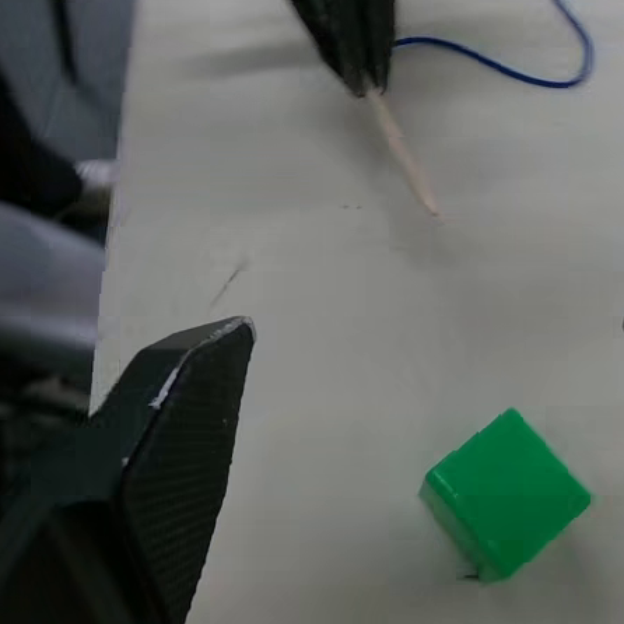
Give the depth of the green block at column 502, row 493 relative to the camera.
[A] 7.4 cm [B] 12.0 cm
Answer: B
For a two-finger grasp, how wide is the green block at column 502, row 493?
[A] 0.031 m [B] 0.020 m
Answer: A
